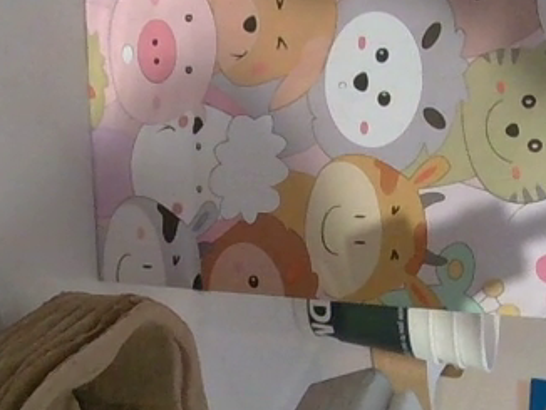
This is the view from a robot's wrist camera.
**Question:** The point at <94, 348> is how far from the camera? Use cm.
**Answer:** The depth is 19.8 cm.

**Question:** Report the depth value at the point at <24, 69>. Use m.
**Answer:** 0.270 m, roughly.

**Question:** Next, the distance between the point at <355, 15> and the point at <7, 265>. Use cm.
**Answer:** ~17.2 cm

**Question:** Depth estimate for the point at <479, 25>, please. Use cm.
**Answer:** Somewhere near 23.4 cm.

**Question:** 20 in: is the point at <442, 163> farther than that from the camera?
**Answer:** No.

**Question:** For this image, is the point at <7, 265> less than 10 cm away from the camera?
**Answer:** No.

